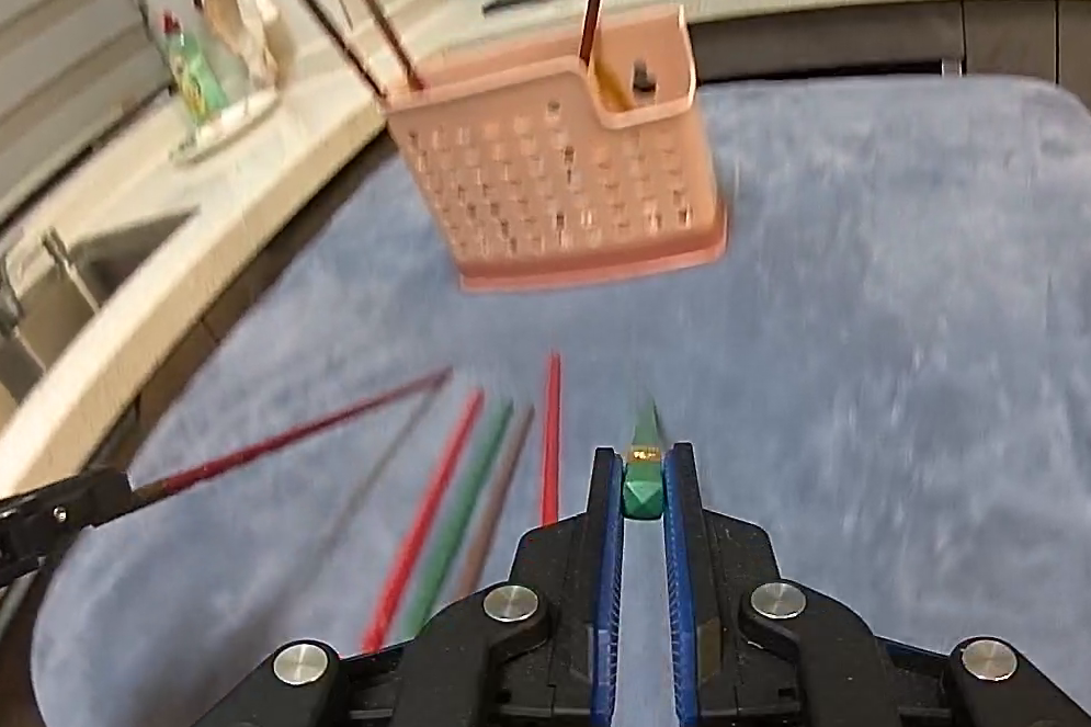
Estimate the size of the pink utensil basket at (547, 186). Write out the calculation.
Physical size ~ 15.8 cm
Opposite edges: (529, 37), (581, 283)
Apparent size = sqrt((581 - 529)**2 + (283 - 37)**2) = 251 px
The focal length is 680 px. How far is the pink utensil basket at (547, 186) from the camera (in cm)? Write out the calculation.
Depth = focal length * physical size / apparent size = 680 * 15.8 / 251 = 42.8 cm
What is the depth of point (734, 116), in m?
0.57
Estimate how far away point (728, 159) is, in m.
0.51
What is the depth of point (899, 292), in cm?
35.3
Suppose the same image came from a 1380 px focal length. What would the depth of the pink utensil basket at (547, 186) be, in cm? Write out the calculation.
Depth = focal length * physical size / apparent size = 1380 * 15.8 / 251 = 86.9 cm
